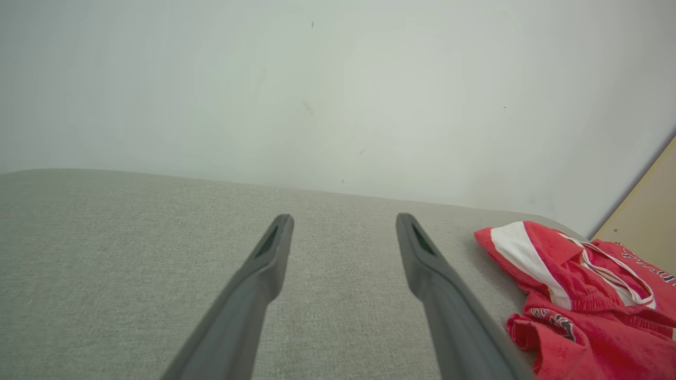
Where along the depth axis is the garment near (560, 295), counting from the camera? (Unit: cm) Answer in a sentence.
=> It's roughly 23.0 cm from the lens.
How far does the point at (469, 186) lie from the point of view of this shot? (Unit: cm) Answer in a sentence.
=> I'd estimate 72.0 cm.
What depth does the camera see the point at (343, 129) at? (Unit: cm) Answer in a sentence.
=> The depth is 56.4 cm.
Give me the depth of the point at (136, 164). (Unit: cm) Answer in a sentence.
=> It's roughly 49.7 cm from the lens.
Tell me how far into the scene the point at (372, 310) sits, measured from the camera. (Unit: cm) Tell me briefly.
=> 20.3 cm or so.
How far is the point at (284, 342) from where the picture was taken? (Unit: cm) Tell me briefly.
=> Estimated at 16.9 cm.
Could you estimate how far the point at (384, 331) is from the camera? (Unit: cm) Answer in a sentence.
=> That's 18.9 cm.
